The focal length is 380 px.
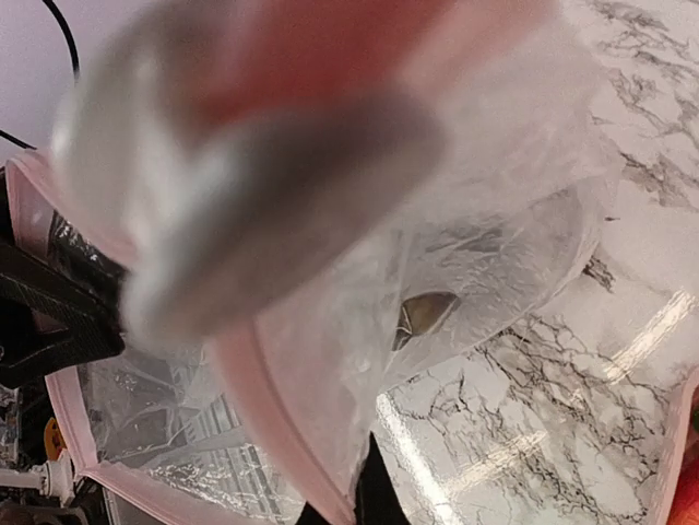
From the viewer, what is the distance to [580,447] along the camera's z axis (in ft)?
0.672

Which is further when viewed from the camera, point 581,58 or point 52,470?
point 52,470

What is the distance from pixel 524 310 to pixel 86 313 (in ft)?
0.893

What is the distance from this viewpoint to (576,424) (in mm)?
213

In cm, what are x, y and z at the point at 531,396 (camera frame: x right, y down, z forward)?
(14.0, 10.1, 24.1)

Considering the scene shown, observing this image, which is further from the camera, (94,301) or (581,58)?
(581,58)

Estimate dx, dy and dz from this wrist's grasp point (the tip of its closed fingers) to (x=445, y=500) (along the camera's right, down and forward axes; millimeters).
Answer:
(82, 140, 157)

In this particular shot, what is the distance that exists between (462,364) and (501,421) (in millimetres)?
57

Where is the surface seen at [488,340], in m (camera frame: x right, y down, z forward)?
(0.116, 0.063, 0.275)

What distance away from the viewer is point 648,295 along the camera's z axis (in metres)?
0.206

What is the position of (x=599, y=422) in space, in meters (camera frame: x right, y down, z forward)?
(0.180, 0.114, 0.203)

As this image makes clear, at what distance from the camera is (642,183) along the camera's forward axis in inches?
8.89

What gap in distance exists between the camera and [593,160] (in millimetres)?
256

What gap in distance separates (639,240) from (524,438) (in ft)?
0.559

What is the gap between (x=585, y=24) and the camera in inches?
11.23

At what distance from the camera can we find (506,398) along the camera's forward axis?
252 millimetres

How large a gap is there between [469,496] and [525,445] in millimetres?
60

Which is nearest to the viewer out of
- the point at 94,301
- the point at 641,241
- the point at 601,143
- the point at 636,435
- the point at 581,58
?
the point at 94,301

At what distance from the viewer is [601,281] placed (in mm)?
232

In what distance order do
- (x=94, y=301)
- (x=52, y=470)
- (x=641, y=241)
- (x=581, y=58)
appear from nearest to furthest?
1. (x=94, y=301)
2. (x=641, y=241)
3. (x=581, y=58)
4. (x=52, y=470)

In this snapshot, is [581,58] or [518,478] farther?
[581,58]

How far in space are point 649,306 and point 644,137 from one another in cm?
14.1

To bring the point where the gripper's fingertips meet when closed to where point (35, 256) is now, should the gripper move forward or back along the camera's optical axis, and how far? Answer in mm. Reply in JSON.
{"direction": "back", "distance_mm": 22}

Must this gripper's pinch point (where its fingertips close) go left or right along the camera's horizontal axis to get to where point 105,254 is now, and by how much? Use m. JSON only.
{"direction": "left", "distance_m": 0.060}

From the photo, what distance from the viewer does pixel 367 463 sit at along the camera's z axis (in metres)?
0.076

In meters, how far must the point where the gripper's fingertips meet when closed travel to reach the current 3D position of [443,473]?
0.220

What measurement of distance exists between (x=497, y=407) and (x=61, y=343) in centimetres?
27.5
